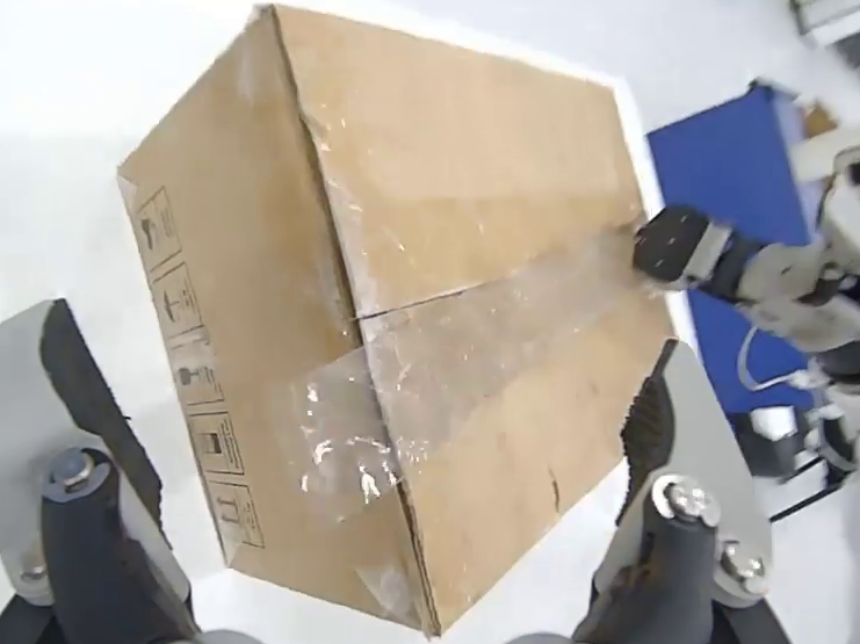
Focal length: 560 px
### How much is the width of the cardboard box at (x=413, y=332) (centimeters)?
30.2cm

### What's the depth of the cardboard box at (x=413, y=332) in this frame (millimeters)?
218mm

